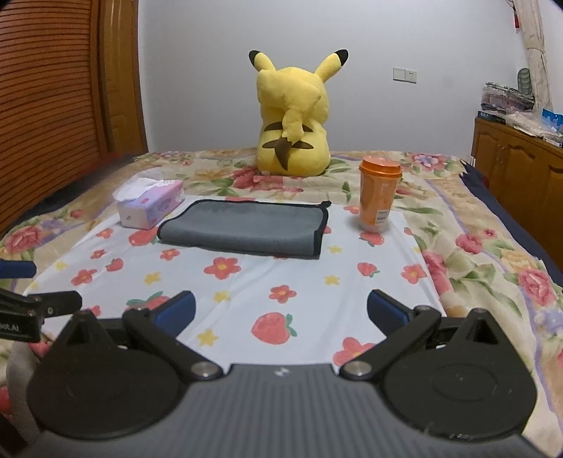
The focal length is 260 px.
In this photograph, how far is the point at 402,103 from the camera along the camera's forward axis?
1.484 metres

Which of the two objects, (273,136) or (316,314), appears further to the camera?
(273,136)

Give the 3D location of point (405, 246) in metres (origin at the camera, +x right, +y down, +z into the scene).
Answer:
(0.224, 0.029, 0.440)

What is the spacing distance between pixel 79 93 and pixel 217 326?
3.385 feet

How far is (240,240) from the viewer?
0.429m

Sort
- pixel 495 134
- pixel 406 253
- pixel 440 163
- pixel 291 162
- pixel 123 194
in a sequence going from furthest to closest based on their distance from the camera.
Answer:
1. pixel 495 134
2. pixel 440 163
3. pixel 291 162
4. pixel 123 194
5. pixel 406 253

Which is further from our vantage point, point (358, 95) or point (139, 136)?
point (139, 136)

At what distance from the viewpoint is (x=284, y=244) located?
417 mm

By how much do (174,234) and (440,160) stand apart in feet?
3.316

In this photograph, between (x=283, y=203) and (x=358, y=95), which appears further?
(x=358, y=95)

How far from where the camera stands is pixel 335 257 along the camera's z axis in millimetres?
420

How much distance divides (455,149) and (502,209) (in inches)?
47.09

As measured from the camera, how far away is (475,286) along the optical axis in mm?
345

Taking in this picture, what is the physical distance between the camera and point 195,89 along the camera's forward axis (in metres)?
1.638

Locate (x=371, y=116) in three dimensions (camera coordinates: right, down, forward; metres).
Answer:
(0.600, -0.770, 1.576)

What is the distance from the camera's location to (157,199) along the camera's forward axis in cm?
50.7

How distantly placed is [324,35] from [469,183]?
1.305 metres

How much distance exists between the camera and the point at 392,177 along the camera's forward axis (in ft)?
1.370

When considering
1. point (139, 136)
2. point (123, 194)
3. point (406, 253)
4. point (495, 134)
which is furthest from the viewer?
point (139, 136)

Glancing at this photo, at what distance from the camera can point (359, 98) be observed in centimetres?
152.7

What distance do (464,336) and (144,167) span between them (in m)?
1.054

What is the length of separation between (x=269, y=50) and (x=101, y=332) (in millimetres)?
1852

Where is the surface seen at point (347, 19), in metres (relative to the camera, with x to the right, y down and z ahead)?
(0.418, -1.377, 1.248)
